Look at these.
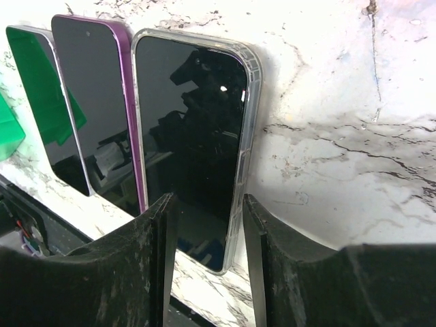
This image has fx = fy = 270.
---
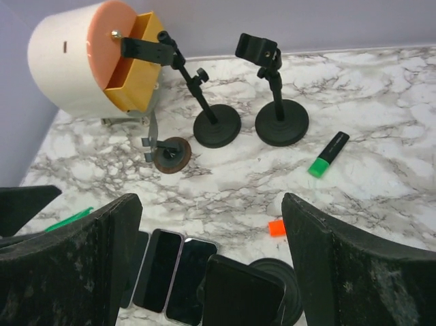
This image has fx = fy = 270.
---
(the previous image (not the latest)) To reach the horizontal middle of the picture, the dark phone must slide right.
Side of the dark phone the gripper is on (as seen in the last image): right
